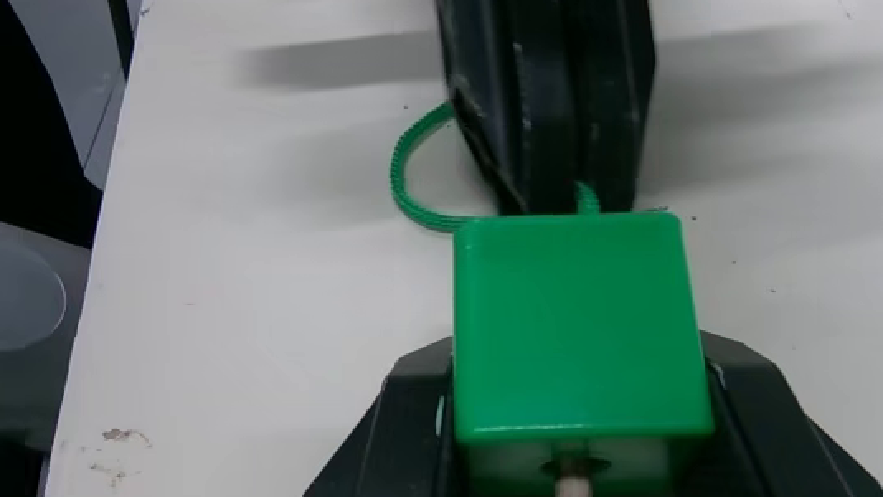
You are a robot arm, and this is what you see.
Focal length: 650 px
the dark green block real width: 1.1 in
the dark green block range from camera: 3.0 in
